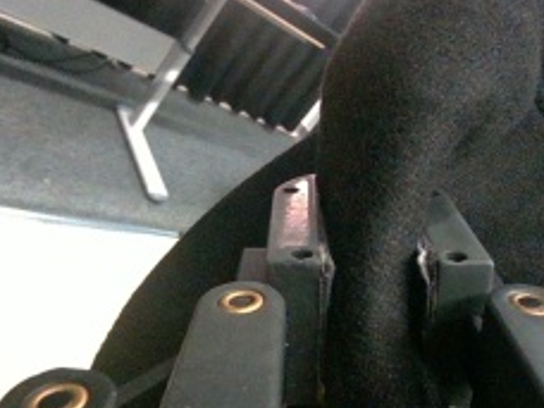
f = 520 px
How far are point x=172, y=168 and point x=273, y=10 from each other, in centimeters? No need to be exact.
About 89 cm

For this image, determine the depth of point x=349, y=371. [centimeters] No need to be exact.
About 8 cm

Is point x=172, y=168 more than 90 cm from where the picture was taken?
Yes

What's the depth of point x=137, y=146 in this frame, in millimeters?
About 1833 mm

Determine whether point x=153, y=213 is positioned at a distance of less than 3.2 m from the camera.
Yes

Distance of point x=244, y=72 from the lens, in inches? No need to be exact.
About 99 in

